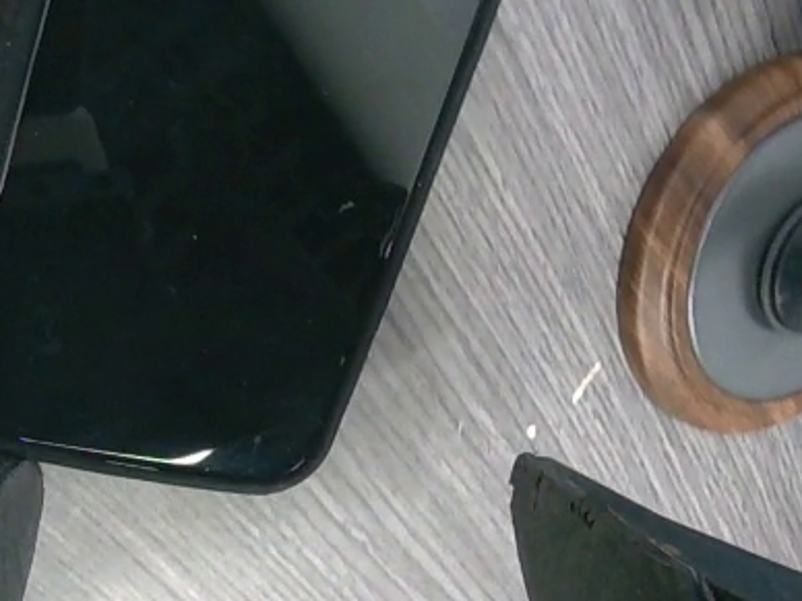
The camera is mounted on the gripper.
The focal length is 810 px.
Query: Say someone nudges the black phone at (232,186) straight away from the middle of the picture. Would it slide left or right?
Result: left
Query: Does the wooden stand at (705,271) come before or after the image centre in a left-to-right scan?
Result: after
